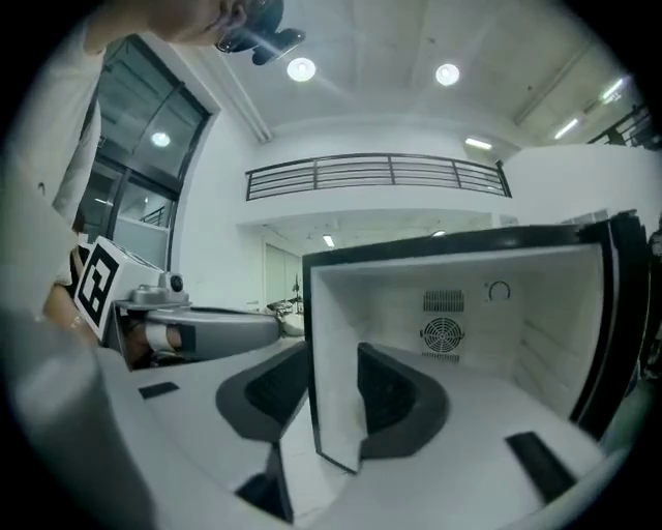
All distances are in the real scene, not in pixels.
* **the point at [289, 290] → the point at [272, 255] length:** 1.818 m.
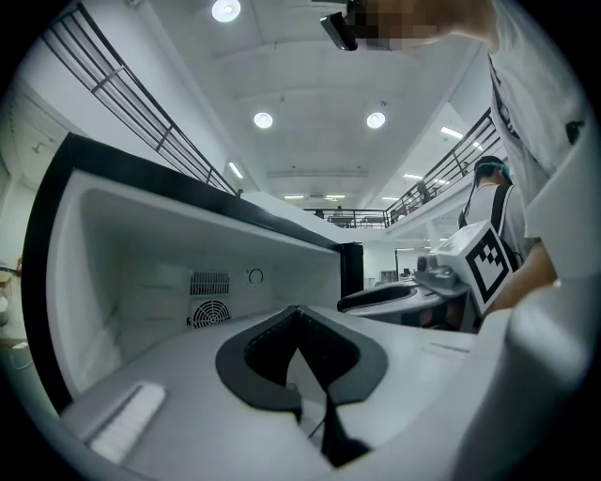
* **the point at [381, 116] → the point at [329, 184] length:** 4.680 m.
